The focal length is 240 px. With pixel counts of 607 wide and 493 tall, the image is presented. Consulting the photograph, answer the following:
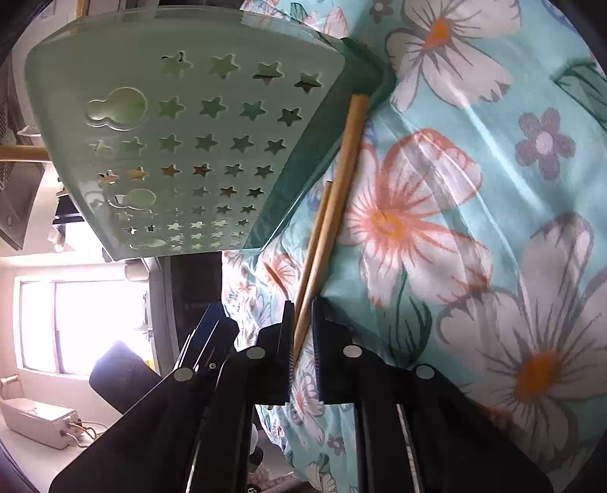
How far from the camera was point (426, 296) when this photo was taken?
68mm

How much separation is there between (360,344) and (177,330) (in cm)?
117.4

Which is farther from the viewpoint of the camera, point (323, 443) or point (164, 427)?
point (323, 443)

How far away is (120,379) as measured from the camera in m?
0.13

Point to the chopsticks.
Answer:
(334, 211)

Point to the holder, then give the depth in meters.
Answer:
(181, 130), 0.077 meters

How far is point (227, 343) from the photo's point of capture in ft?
0.54

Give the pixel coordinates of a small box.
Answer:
(39, 422)

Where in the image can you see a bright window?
(77, 326)

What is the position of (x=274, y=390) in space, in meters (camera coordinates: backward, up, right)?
(-0.064, -0.045, -0.009)

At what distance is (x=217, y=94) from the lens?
0.07 metres

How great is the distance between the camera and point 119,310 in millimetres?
1372

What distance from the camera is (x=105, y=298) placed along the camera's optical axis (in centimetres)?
132.9

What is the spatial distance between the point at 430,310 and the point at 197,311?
1422 mm

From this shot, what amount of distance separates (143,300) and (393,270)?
1865 mm

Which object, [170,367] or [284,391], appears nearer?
[284,391]

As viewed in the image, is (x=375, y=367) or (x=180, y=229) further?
(x=180, y=229)

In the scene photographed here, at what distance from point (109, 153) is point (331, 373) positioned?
0.404 feet

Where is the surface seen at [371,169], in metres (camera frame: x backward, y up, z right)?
(-0.084, 0.029, 0.026)

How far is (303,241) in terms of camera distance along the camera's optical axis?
0.13 metres

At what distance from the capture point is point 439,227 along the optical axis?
63mm
